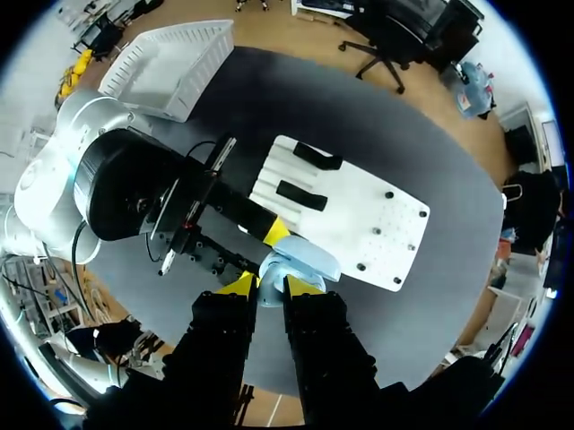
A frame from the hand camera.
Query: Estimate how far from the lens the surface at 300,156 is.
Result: 25.7cm
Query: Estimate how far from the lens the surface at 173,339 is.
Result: 29.3cm
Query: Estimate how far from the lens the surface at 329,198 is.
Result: 27.2cm
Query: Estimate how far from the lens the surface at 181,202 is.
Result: 12.9cm
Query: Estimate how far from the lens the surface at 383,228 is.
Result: 26.5cm
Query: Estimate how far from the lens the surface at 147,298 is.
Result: 29.9cm
